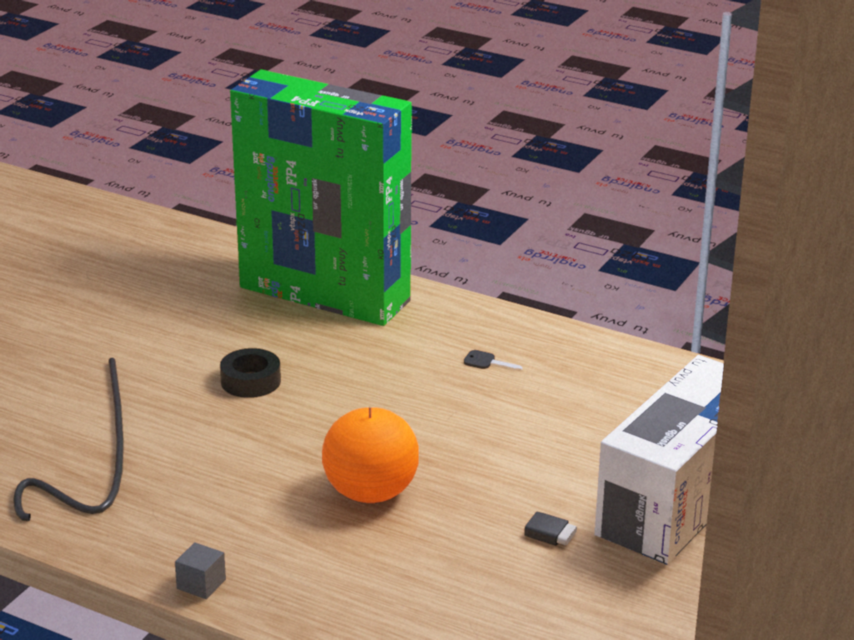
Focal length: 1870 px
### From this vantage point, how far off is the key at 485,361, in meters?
1.71 m

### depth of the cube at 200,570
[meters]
1.40 m

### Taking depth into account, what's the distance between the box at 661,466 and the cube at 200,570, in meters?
0.36 m

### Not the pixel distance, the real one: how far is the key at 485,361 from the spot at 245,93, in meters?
0.33 m

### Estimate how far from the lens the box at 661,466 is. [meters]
1.42 m

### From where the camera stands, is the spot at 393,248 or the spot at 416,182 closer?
The spot at 393,248

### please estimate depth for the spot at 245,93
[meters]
1.71 m

